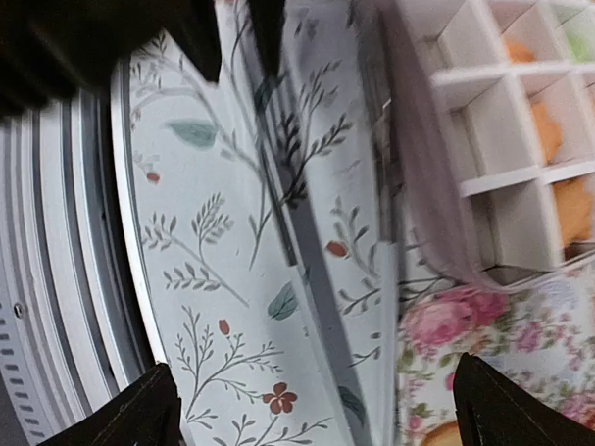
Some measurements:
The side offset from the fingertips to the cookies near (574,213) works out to 12 centimeters to the right.
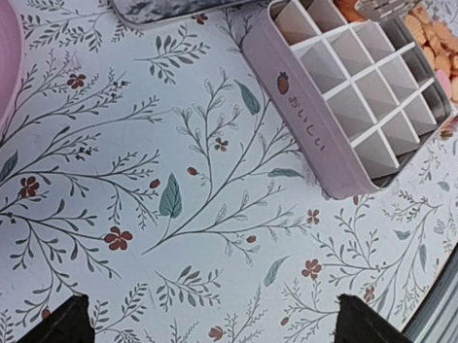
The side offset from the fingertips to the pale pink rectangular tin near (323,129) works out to 9 centimeters to the right.
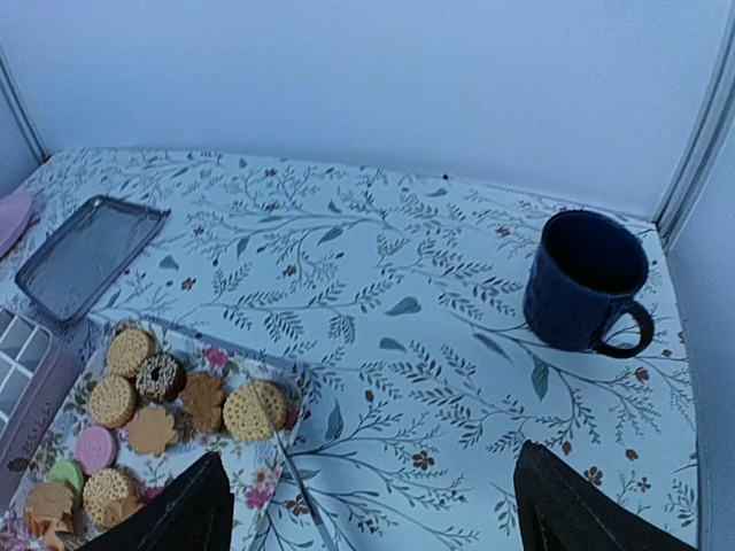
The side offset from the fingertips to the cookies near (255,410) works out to 8 centimeters to the left.
